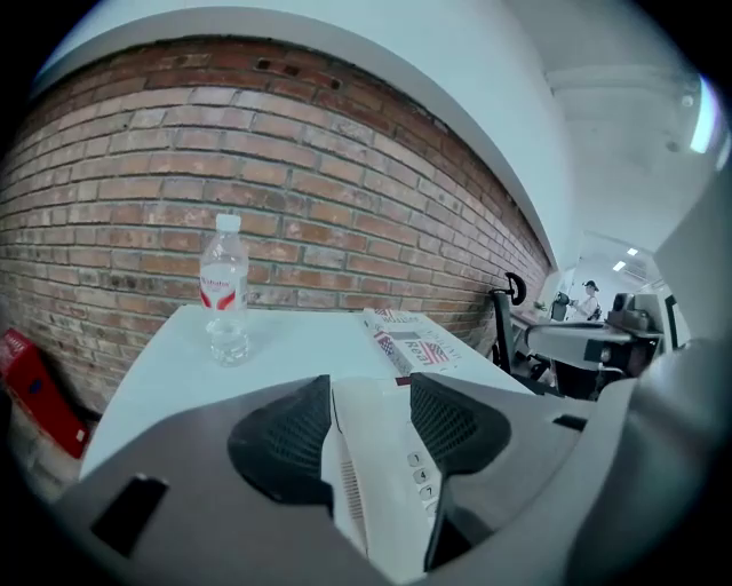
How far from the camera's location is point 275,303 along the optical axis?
43.3 cm

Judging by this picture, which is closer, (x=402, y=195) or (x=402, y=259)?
(x=402, y=195)

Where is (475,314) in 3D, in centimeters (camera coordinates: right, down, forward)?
(66.0, 13.7, 95.7)

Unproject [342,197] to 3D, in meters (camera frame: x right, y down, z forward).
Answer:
(-0.065, -0.245, 0.413)

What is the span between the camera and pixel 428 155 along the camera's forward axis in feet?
1.52

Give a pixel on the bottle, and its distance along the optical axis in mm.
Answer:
[223,286], 183 mm

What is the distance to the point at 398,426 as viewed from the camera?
0.525ft

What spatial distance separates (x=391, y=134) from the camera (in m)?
0.39

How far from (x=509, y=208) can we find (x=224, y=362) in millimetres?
1325

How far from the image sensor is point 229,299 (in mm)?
191

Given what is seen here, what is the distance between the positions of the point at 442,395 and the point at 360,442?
13.8 centimetres

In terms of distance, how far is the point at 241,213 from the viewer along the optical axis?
12.76 inches

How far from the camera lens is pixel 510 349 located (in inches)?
28.57

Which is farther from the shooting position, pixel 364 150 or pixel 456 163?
pixel 456 163

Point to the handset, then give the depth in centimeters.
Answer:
(364, 418), 15.9 centimeters

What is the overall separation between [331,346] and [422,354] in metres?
0.20

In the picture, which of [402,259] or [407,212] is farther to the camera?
[402,259]

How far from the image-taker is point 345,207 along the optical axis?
427 mm

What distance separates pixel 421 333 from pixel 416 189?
0.44m
